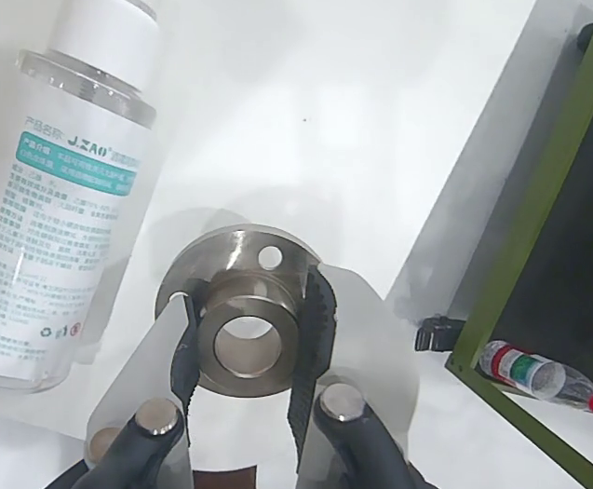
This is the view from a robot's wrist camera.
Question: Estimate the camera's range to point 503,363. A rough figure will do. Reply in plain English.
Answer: Seen from the camera, point 503,363 lies at a depth of 76 cm.

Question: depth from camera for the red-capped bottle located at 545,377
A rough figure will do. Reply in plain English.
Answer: The red-capped bottle located at 545,377 is at a depth of 70 cm.

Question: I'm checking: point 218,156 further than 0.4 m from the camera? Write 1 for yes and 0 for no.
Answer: 0

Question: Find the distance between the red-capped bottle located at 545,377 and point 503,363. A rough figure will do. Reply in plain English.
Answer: Taking depth into account, the red-capped bottle located at 545,377 and point 503,363 are 8 cm apart.

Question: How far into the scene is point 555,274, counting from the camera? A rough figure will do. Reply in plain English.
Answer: Point 555,274 appears at a camera distance of 78 cm.

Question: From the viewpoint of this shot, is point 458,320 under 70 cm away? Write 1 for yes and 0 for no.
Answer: 0

